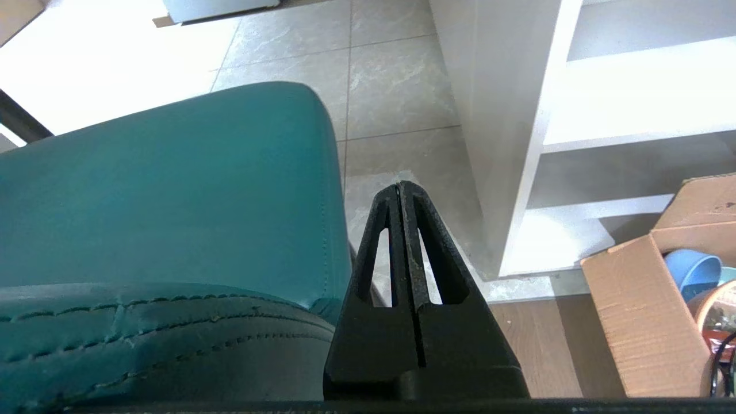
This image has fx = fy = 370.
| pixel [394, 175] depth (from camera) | 42 inches |
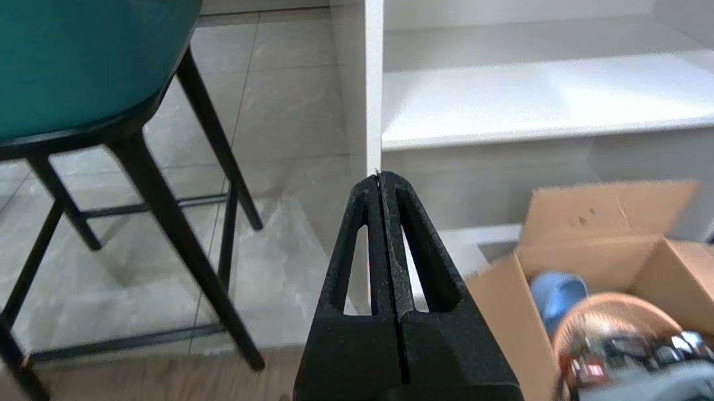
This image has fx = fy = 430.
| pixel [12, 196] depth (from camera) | 45 inches |
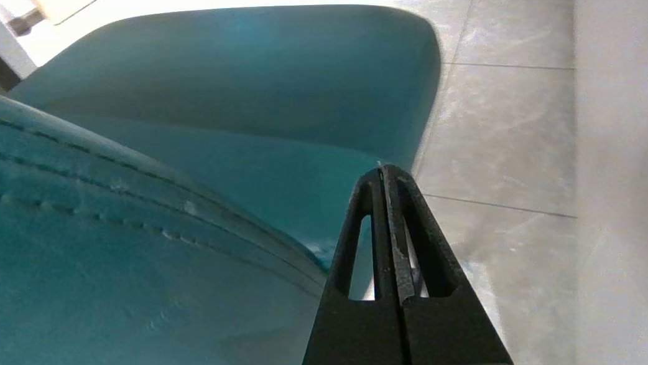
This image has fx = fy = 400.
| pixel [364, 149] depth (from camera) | 9 inches |
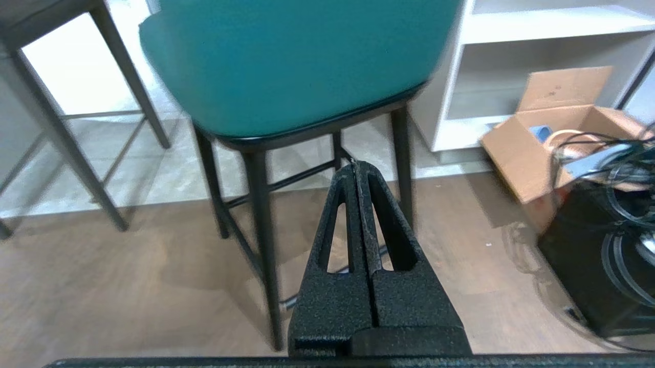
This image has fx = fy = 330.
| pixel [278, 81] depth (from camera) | 13 inches |
